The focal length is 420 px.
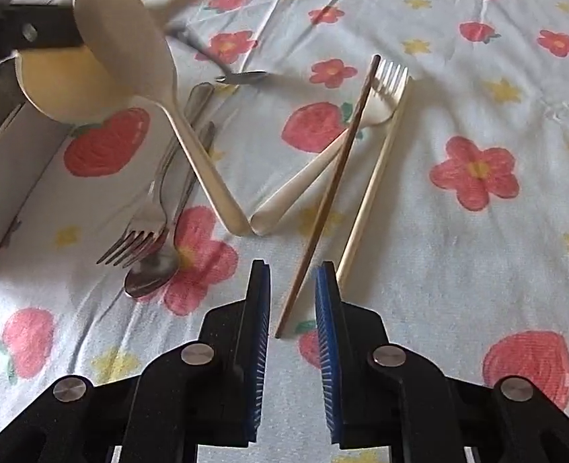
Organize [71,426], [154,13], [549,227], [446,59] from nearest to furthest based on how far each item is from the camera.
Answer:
[71,426] → [154,13] → [549,227] → [446,59]

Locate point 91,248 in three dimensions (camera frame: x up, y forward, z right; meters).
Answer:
(-0.014, 0.249, -0.125)

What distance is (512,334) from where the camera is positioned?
6.90 inches

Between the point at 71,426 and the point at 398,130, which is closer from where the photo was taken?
the point at 71,426

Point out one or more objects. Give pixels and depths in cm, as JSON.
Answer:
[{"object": "steel fork", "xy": [143, 221], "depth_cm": 25.3}, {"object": "white cloth", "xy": [529, 97], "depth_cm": 25.2}, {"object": "cream fork", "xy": [381, 108], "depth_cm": 26.6}, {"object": "steel spoon", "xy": [153, 275], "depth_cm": 22.9}]

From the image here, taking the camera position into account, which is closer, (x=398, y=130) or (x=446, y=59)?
(x=398, y=130)

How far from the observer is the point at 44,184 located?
292mm

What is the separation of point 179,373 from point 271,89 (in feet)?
0.864

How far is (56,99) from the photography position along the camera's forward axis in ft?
0.452

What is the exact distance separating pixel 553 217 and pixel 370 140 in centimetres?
12.4

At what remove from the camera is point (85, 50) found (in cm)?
13.7

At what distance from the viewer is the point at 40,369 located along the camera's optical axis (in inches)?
8.13

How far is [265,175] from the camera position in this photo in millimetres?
256

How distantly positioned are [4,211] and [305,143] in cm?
23.2

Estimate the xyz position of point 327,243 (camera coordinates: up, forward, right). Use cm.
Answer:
(-0.6, 22.3, 2.3)

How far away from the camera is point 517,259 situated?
0.194m

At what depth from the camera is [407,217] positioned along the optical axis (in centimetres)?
22.2

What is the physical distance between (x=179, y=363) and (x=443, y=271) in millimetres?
159
